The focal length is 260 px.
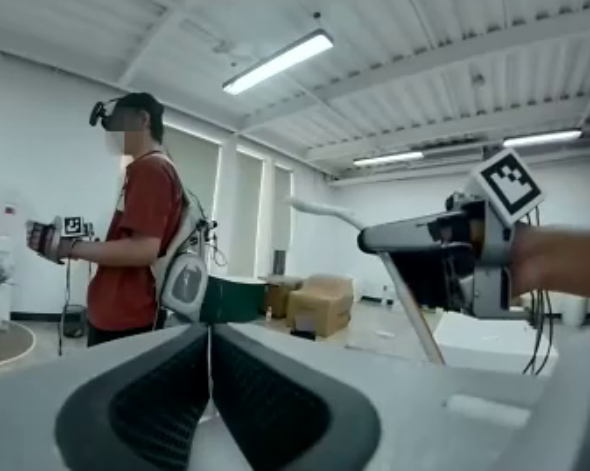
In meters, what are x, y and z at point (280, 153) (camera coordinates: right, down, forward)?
(-0.224, -1.565, 4.952)

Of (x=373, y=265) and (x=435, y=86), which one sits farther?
(x=373, y=265)

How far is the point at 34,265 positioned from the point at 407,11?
4.018 meters

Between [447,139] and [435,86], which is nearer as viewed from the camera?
[435,86]

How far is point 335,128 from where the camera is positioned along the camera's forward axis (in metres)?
4.188

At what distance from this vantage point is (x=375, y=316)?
14.976 ft

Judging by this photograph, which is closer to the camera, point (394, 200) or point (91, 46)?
point (91, 46)

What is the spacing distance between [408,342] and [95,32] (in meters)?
4.860

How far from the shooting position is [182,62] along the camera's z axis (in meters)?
2.227

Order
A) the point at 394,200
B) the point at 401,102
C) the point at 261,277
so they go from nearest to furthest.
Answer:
the point at 401,102 → the point at 261,277 → the point at 394,200

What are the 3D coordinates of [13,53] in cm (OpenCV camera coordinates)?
(-256.5, -172.2, 118.5)

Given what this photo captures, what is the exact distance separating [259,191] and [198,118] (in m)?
1.710

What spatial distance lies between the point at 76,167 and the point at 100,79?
1.024m

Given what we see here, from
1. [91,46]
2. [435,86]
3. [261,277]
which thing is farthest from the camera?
[261,277]

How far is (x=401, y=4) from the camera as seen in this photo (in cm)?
165.9

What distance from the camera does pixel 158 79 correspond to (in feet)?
8.093

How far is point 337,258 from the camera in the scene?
6226mm

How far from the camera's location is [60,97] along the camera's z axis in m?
1.768

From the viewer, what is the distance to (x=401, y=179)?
17.918 feet

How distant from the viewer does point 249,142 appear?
4.285 m

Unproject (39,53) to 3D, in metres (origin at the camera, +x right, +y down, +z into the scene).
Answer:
(-2.395, -1.785, 1.393)

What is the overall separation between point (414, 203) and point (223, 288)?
13.657 ft

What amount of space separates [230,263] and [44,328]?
2763 millimetres
